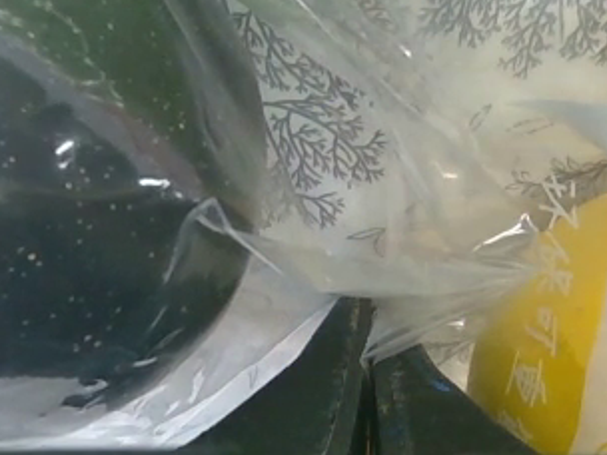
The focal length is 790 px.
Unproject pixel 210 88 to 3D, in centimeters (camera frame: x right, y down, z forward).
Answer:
(-1.4, -2.1, 12.0)

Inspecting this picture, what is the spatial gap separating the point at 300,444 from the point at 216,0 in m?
0.066

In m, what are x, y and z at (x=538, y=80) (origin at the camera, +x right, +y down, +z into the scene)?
(0.037, -0.023, 0.122)

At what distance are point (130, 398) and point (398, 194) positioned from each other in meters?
0.059

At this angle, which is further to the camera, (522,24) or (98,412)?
(98,412)

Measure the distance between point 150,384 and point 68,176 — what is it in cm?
4.2

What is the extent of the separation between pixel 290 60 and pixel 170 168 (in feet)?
0.081

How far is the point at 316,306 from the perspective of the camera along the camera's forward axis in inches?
5.38

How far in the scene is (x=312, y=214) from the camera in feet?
0.430

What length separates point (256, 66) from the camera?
12.1 centimetres

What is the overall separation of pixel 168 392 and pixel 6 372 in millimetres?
27

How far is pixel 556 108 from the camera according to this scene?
122 millimetres

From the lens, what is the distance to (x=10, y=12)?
0.360 ft

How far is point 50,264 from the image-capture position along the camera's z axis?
124mm

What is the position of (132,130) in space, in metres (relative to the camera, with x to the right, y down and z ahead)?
(-0.025, -0.014, 0.118)

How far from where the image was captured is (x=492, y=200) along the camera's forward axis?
0.131m

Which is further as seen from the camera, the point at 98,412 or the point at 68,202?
the point at 98,412

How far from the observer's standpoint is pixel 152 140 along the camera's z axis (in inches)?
4.72

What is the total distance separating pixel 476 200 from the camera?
0.131 m
